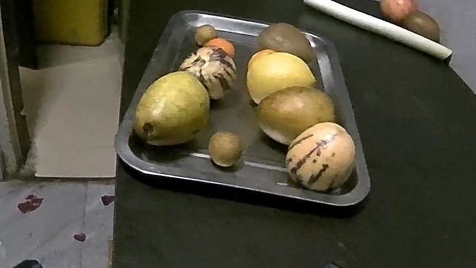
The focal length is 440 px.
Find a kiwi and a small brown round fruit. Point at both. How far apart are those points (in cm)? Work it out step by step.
Kiwi: pixel (279, 37), depth ≈ 45.1 cm
Small brown round fruit: pixel (224, 148), depth ≈ 33.6 cm
Difference in the image plane ≈ 14.2 cm
Depth difference = 45.1 - 33.6 = 11.5 cm
Distance = sqrt(difference in the image plane^2 + depth difference^2) = sqrt(14.2^2 + 11.5^2) = 18.3 cm
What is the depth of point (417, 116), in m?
0.445
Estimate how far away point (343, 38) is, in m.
0.573
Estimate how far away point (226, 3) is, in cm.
61.1
